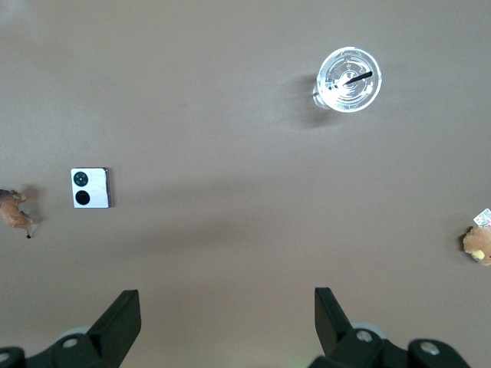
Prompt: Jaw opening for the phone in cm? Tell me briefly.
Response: About 8.1cm.

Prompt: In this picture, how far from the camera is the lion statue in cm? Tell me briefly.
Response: Roughly 62.3cm.

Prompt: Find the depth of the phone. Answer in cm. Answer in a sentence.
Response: It's roughly 62.3cm from the lens.

